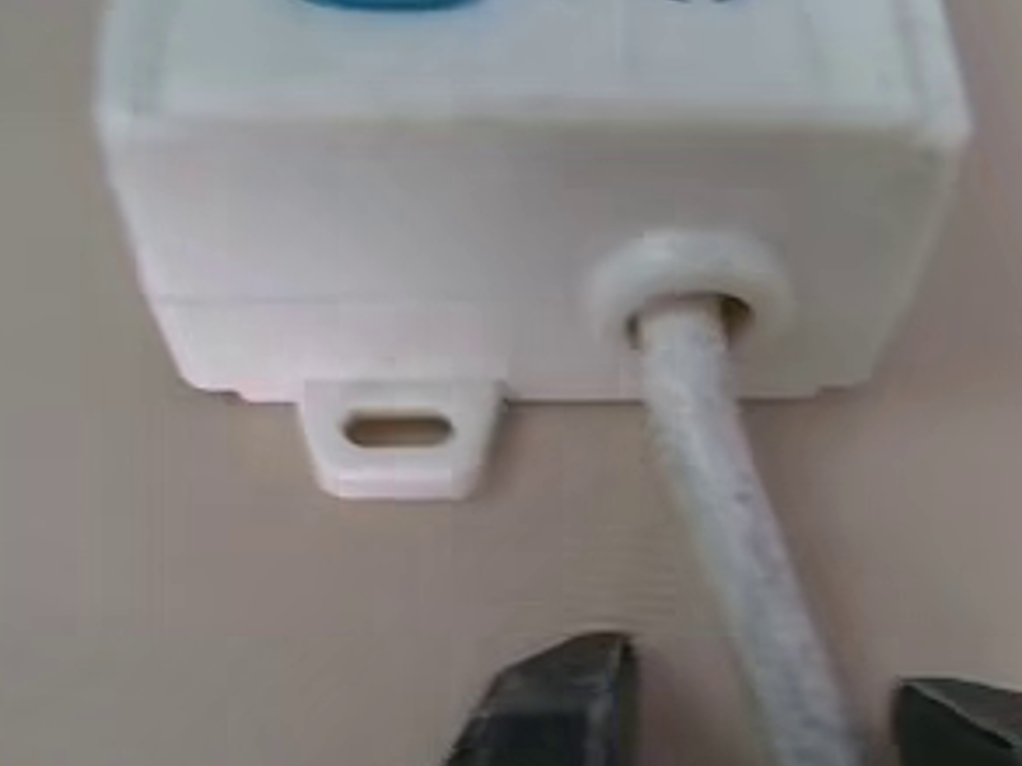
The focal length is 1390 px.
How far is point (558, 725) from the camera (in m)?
0.078
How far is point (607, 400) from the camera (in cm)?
11.7
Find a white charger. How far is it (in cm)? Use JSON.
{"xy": [509, 47], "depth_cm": 9.5}
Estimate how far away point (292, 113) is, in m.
0.091
